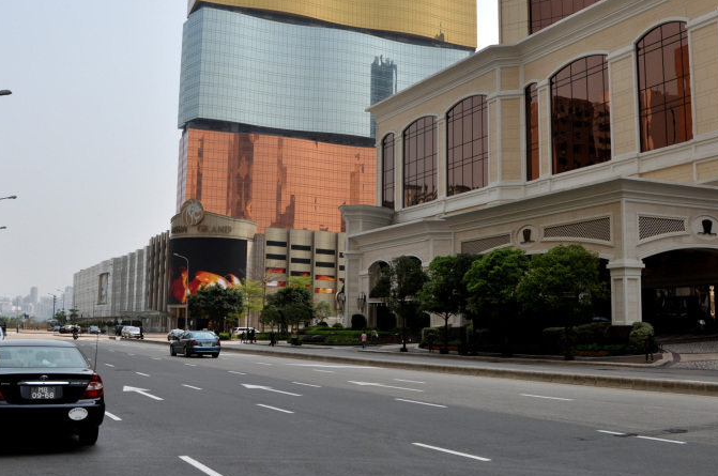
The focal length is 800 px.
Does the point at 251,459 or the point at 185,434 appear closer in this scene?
the point at 251,459

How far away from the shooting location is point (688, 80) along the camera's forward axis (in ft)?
160

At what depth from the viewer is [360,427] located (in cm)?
1421

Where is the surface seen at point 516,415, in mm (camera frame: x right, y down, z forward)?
(3221, 3623, 16516)

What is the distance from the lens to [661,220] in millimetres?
40825

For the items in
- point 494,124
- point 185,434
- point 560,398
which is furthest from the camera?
point 494,124

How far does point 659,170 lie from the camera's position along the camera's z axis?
4970 cm

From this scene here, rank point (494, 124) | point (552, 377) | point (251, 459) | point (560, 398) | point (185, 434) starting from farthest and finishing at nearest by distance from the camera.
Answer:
point (494, 124)
point (552, 377)
point (560, 398)
point (185, 434)
point (251, 459)

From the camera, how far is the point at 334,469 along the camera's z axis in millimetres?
10086

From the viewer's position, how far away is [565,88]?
2293 inches

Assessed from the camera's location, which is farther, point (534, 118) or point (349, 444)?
point (534, 118)

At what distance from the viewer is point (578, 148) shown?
184 ft

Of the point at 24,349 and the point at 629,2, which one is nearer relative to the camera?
the point at 24,349

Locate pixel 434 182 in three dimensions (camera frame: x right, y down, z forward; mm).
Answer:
(6687, -4902, 70132)

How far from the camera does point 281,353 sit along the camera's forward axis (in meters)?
48.4

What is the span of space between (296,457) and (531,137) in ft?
174

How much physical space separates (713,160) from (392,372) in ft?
86.1

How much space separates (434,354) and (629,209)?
45.4ft

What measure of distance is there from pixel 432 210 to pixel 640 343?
34.4 m

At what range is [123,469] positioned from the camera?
10.1 meters

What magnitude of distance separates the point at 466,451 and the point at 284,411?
5.93 m

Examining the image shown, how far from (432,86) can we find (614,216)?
33566mm

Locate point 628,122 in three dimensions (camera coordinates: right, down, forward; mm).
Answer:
(17730, -7599, 52135)
